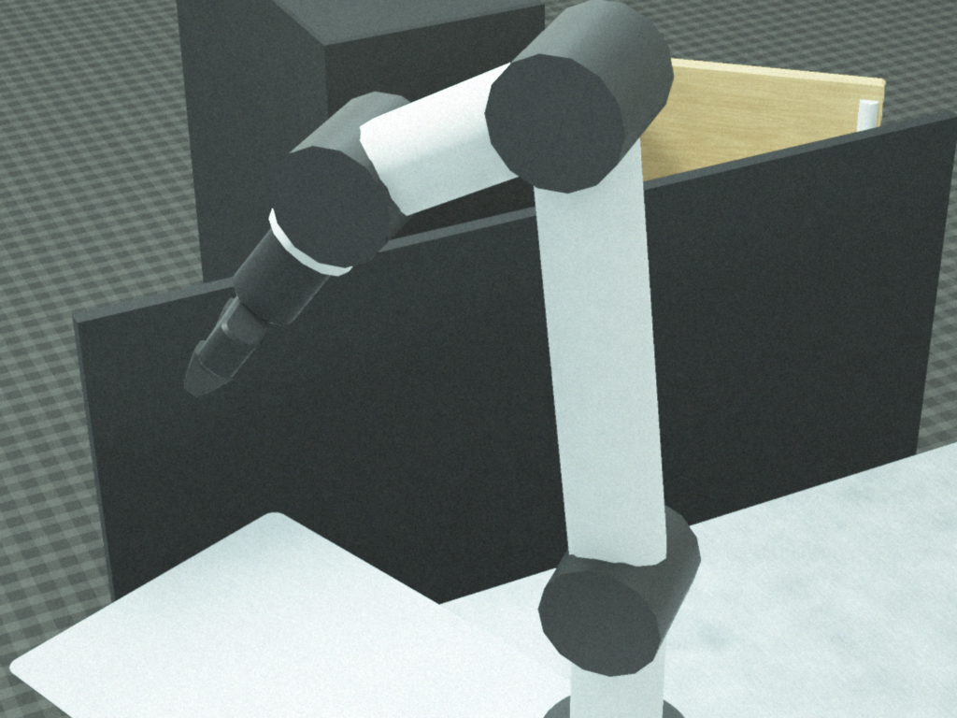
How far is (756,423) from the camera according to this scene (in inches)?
95.17

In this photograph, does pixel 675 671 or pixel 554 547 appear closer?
pixel 675 671

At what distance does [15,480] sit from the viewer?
3486 mm

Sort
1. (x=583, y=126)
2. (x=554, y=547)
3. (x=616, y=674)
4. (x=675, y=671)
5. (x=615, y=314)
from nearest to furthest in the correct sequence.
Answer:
(x=583, y=126) < (x=615, y=314) < (x=616, y=674) < (x=675, y=671) < (x=554, y=547)

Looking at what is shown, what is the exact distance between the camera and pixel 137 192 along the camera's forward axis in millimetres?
4510

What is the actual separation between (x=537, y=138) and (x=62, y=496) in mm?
2309

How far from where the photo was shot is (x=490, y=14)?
99.89 inches

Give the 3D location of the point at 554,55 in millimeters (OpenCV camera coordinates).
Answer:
(51, -202, 1271)

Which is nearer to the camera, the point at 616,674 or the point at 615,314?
the point at 615,314

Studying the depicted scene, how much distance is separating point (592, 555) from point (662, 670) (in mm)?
143

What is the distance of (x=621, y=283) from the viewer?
1.373 meters

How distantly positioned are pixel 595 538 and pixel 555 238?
255 mm

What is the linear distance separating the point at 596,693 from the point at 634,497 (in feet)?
0.638

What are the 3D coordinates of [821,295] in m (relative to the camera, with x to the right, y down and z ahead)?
(0.425, -0.078, 2.365)

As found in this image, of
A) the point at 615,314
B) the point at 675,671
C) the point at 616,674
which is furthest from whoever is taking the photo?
the point at 675,671

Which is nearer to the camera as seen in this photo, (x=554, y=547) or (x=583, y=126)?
(x=583, y=126)

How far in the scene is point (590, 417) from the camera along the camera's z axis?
1.425m

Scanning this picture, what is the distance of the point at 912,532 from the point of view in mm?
1929

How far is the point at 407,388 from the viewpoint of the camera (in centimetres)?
214.1

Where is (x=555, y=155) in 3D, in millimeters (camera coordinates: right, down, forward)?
(53, -139, 1308)

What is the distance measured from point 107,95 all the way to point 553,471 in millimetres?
3023

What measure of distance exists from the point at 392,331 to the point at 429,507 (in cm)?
25.1

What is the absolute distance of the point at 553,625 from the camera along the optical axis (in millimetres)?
1517
